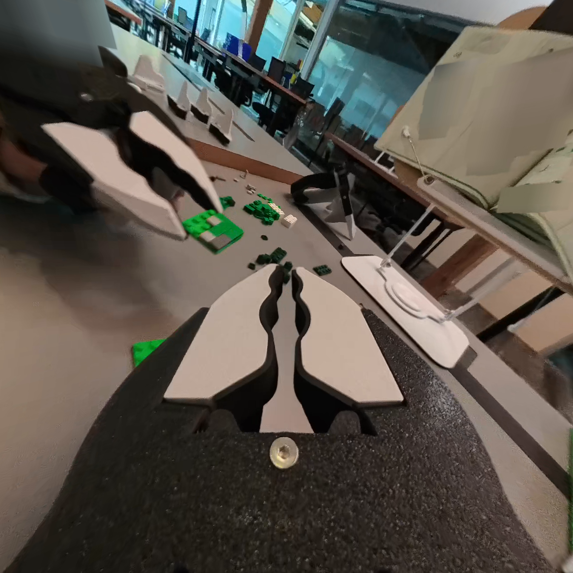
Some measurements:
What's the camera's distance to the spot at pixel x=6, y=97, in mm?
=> about 132 millimetres
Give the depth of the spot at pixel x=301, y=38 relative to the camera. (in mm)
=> about 4985 millimetres
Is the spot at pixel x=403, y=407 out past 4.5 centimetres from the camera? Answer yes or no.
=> yes
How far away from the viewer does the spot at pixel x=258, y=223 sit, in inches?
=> about 14.9 inches
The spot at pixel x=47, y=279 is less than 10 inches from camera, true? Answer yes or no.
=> yes
